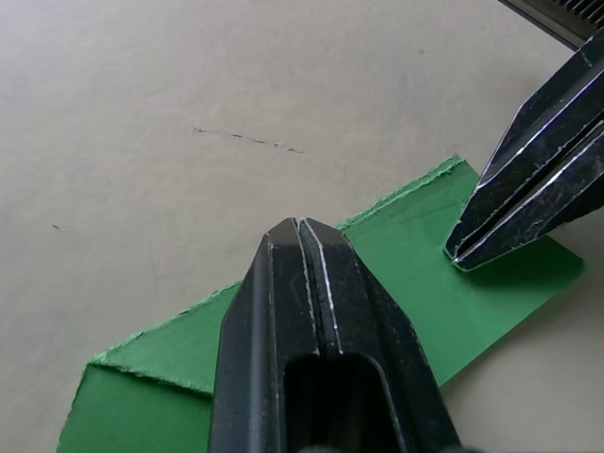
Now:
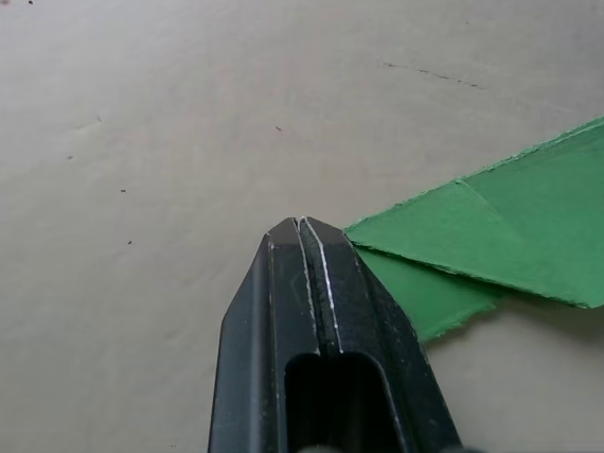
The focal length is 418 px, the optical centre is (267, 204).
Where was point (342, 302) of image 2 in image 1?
on the gripper
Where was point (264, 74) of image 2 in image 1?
[47, 154]
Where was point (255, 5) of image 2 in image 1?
[50, 64]
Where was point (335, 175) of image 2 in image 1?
[117, 282]
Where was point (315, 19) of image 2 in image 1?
[119, 78]
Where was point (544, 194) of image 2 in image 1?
hidden
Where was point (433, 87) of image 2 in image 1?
[246, 155]
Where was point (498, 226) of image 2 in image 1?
hidden
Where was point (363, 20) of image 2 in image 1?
[175, 77]
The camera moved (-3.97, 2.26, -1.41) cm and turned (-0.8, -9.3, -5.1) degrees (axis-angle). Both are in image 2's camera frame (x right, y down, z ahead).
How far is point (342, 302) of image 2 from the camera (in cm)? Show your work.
Match in image 1: it moves with the camera, so can't triangulate
Depth ~ 6.4 cm
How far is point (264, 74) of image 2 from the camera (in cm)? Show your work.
Match in image 1: (47, 154)
Lens distortion: small
Corrected for the turn = (47, 154) rotated by (0.8, 9.3, 5.1) degrees = (132, 136)
Shift in x = 132 - 264 = -132 px
Pixels from centre = 132 - 267 = -135 px
Depth = (focal length * move right - pixels from centre * move ahead) / shift = (418 * (-3.97) - (-135) * (-1.41)) / (-132) = (-1659.46 - 190.35) / (-132) = -1849.81 / (-132) = 14.0 cm
